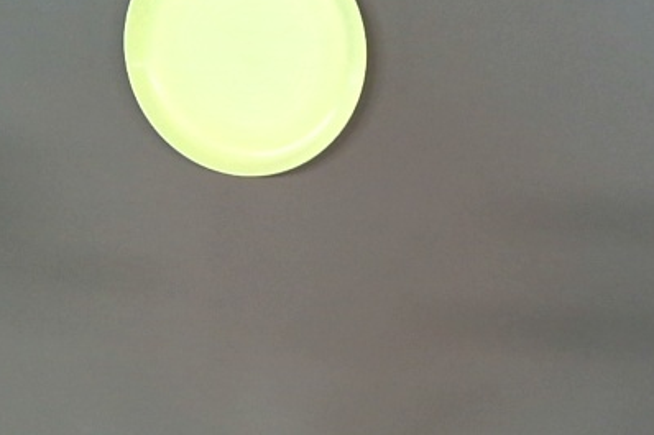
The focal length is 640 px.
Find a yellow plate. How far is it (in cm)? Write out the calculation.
Location: (245, 41)
Endpoints: (124, 48), (365, 48)
Apparent span = 365 - 124 = 241 px
Physical span ≈ 18.5 cm
Depth = focal length × physical span / apparent span = 640 × 18.5 / 241 = 49.1 cm
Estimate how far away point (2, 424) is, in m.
0.641
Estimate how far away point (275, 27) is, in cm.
48.3
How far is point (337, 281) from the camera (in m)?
0.559
